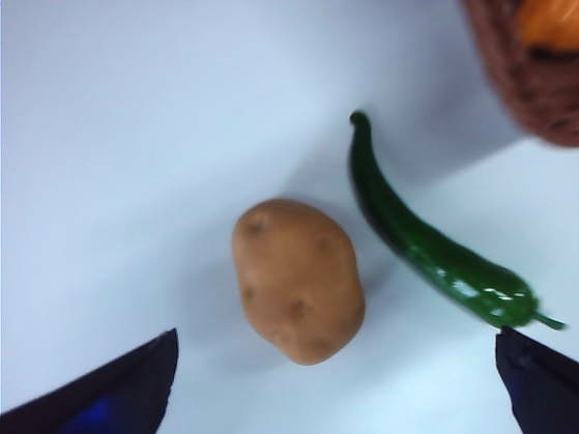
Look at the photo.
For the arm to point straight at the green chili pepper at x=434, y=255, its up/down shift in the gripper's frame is 20 mm down.
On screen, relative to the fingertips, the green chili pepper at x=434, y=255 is higher.
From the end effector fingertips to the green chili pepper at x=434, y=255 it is 134 mm.
